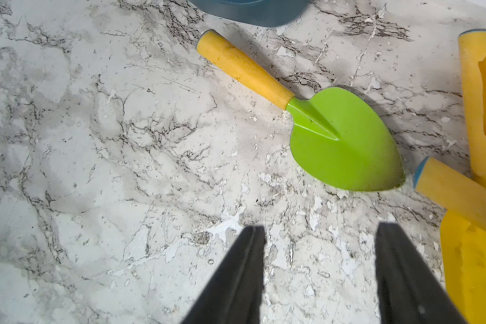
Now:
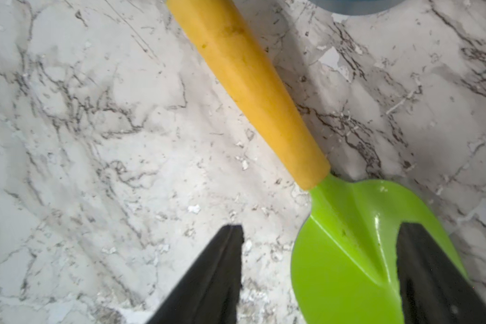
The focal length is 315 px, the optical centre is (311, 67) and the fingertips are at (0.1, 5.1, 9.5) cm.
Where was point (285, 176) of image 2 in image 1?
[277, 113]
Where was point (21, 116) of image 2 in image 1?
[126, 155]
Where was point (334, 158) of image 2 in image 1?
[298, 93]
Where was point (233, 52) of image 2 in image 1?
[233, 55]
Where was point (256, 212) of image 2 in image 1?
[267, 139]
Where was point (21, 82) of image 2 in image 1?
[123, 138]
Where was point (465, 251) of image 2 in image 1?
[374, 104]
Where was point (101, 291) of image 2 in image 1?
[194, 225]
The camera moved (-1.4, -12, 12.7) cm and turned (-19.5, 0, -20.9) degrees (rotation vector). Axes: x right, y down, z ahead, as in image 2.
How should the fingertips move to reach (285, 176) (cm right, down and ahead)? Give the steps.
In image 1: (277, 113)
Lens distortion: small
With the camera's turn undone = (277, 113) rotated by (19.5, 0, 20.9) degrees = (282, -8)
Parallax in y = -8 - 176 = -184 px
Pixels from centre = -8 - 67 = -75 px
Depth = (focal length × move down - pixels from centre × move ahead) / parallax = (315 × (-12) - (-75) × 12.7) / (-184) = (-3780 - (-952.5)) / (-184) = -2827.5 / (-184) = 15.4 cm
Right of the camera ≈ -1.3 cm
Down from the camera ≈ 5.0 cm
From the fingertips = (right, down, depth) - fingertips = (-1.3, 5.0, 15.4) - (0.1, 5.1, 9.5) = (-1.4, -0.1, 5.9) cm
Between the fingers? no
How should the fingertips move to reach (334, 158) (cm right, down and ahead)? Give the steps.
In image 1: (298, 93)
Lens distortion: small
With the camera's turn undone = (298, 93) rotated by (19.5, 0, 20.9) degrees = (309, -20)
Parallax in y = -20 - 158 = -178 px
Pixels from centre = -20 - 67 = -87 px
Depth = (focal length × move down - pixels from centre × move ahead) / parallax = (315 × (-12) - (-87) × 12.7) / (-178) = (-3780 - (-1104.9)) / (-178) = -2675.1 / (-178) = 15.0 cm
Right of the camera ≈ 1.1 cm
Down from the camera ≈ 4.1 cm
From the fingertips = (right, down, depth) - fingertips = (1.1, 4.1, 15.0) - (0.1, 5.1, 9.5) = (1.0, -1.0, 5.5) cm
Between the fingers? no
